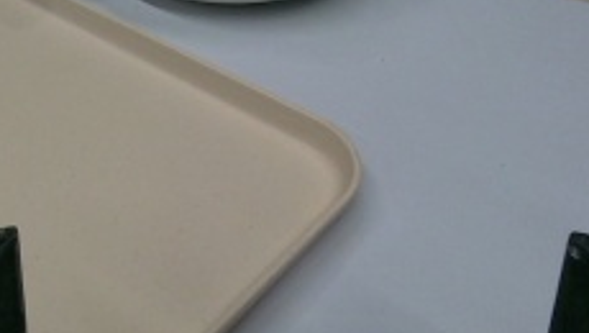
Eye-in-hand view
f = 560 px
Q1. What's the z-distance of pixel (x=393, y=60) from the camera (cm)?
A1. I'd estimate 30.6 centimetres.

Q2. What's the z-distance of pixel (x=344, y=129) from the camera (cm)?
A2. I'd estimate 26.0 centimetres.

Q3. What's the z-distance of pixel (x=464, y=275) from the camera (cm)?
A3. I'd estimate 20.5 centimetres.

